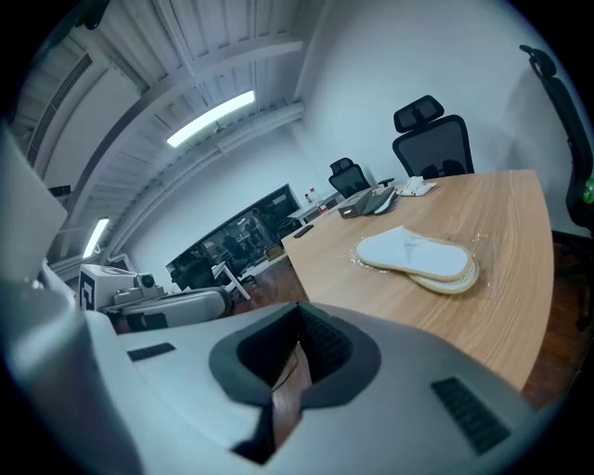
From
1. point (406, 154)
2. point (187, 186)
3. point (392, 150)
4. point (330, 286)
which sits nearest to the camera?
point (330, 286)

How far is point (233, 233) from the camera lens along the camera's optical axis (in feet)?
10.07

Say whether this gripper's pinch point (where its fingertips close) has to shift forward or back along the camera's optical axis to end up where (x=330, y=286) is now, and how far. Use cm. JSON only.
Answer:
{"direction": "forward", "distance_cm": 22.8}

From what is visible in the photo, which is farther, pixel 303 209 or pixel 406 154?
pixel 303 209

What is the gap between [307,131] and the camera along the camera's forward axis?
2575 millimetres

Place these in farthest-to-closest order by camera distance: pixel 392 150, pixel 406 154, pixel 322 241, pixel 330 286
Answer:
pixel 392 150, pixel 406 154, pixel 322 241, pixel 330 286

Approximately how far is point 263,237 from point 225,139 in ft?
7.07

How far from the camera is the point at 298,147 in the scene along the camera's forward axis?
293.6 centimetres

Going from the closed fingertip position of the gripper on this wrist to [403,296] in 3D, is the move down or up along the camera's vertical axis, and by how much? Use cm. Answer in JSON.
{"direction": "down", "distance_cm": 5.3}

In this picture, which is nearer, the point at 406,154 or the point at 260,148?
the point at 406,154

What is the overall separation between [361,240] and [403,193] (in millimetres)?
362

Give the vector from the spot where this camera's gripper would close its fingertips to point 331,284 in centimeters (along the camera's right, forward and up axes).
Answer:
(9.6, 23.3, -7.3)

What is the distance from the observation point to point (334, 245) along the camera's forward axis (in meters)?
0.53

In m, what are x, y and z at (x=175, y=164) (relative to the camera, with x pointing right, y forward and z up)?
(-2.660, 2.340, 1.550)

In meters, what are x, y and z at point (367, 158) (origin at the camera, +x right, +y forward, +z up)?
(1.013, 1.750, 1.103)

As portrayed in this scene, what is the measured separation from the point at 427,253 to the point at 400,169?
1.75 meters

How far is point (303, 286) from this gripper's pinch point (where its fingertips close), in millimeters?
310

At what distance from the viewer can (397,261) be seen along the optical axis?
0.24m

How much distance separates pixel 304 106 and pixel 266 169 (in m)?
1.52

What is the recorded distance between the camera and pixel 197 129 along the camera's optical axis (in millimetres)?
1332

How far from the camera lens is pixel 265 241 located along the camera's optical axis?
324.8 cm

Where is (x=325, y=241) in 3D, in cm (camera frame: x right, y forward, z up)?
(12.9, 62.1, -3.1)

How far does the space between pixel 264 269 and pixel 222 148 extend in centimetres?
263.9

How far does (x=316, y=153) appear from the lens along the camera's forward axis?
2.83 metres

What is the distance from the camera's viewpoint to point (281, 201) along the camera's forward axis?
3.19 m

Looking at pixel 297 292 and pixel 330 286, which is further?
pixel 297 292

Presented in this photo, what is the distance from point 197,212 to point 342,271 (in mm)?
3396
